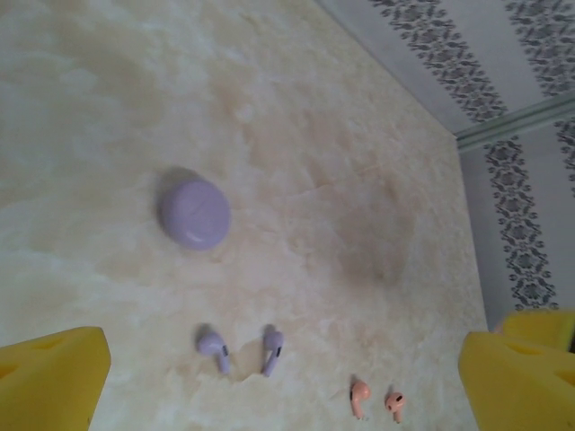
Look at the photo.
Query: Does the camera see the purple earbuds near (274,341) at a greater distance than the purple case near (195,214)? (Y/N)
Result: Y
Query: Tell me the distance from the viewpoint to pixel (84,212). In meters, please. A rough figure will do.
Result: 0.20
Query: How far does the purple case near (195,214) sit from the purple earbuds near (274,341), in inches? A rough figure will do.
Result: 5
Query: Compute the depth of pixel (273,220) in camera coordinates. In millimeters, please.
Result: 311
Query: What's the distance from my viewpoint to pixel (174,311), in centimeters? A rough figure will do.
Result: 23
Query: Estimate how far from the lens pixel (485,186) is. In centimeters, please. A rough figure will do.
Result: 78
